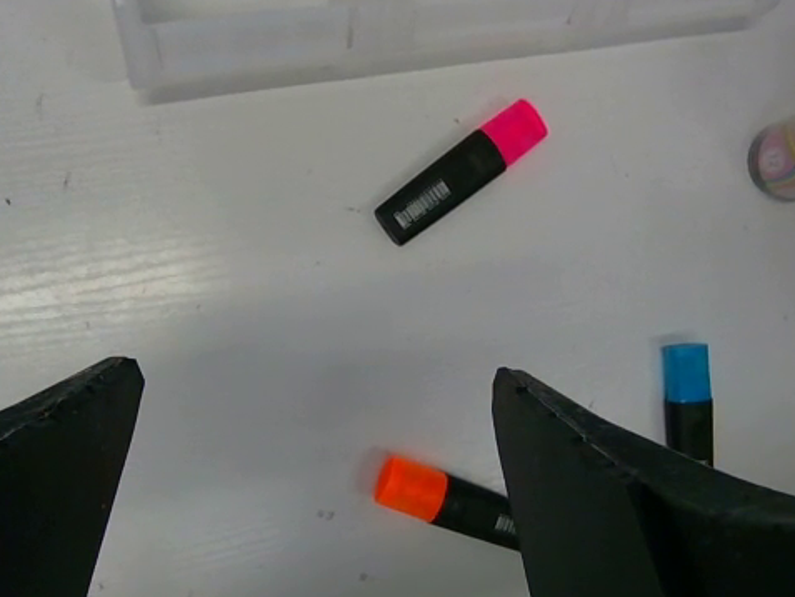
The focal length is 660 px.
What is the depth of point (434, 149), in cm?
35.5
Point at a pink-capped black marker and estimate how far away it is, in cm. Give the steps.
Position in the image: (492, 149)
Edge pixels: (384, 229), (538, 115)
Size in the image = √((538 − 384)² + (229 − 115)²) = 192 px
True size ≈ 10.6 cm
Depth = focal length × true size ÷ size in the image = 660 × 10.6 ÷ 192 = 36.4 cm
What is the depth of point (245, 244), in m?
0.333
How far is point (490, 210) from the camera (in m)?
0.362
